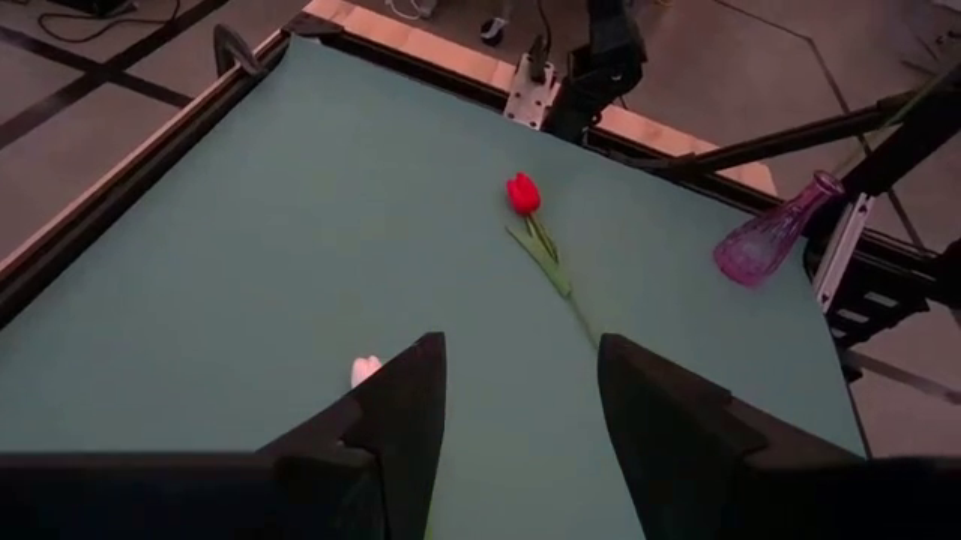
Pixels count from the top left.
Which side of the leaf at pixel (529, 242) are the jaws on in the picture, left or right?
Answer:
Left.
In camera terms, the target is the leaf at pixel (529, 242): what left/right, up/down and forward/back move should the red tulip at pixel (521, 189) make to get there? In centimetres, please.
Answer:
0.7 cm right / 5.9 cm down / 1.7 cm back.
